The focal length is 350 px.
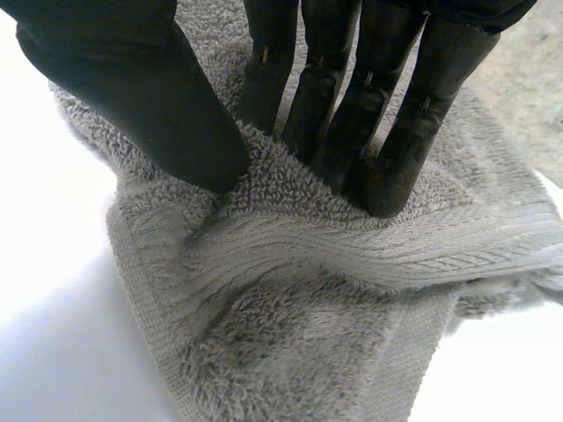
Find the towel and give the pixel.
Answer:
(309, 307)

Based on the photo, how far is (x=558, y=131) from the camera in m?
0.553

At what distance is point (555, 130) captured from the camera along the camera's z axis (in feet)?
1.819

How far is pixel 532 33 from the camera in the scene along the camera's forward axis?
0.546 metres

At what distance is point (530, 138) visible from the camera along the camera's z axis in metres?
0.579

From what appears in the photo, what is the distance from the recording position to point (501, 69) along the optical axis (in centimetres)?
58.2

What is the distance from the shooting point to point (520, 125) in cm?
58.3
